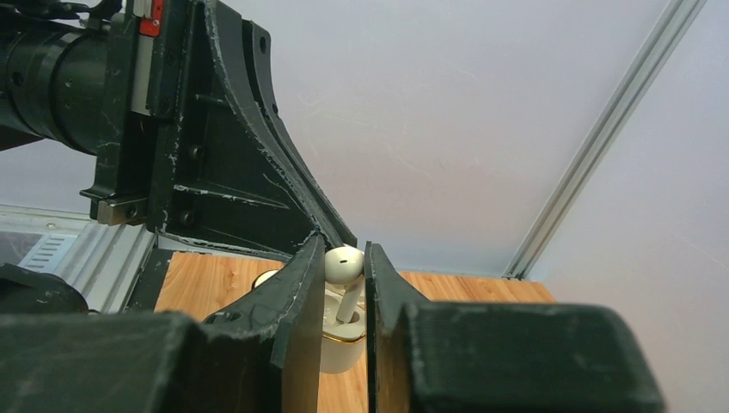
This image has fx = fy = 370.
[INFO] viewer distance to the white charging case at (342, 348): 6.2 in
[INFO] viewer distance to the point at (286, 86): 20.7 in
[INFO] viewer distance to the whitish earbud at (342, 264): 5.5 in
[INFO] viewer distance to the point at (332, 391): 17.1 in
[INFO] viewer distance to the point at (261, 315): 3.0 in
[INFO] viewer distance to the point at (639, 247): 23.4 in
